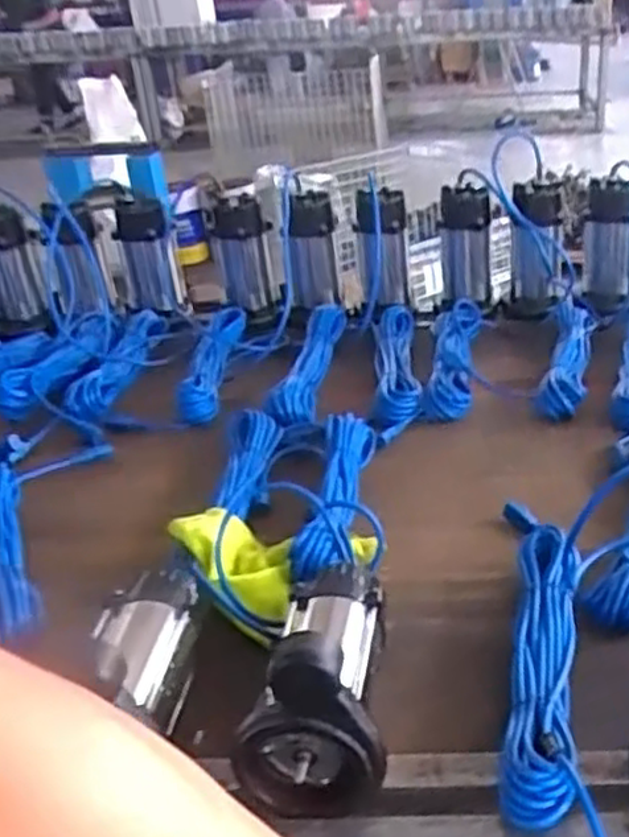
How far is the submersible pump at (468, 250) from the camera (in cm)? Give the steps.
Edges: (463, 175), (465, 301)
Physical size ≈ 22.5 cm
Size in pixels = √((465 - 463)² + (301 - 175)²) = 126 px
Focal length ≈ 880 px
Distance from the camera = focal length · physical size / size in pixels = 880 · 22.5 / 126 = 157.1 cm
